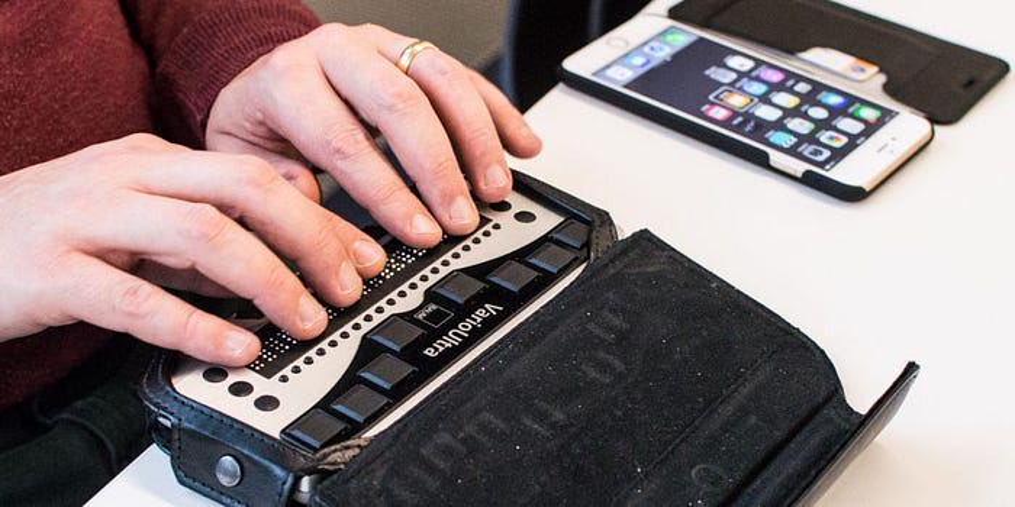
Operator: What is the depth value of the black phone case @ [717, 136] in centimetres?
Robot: 64.4 cm
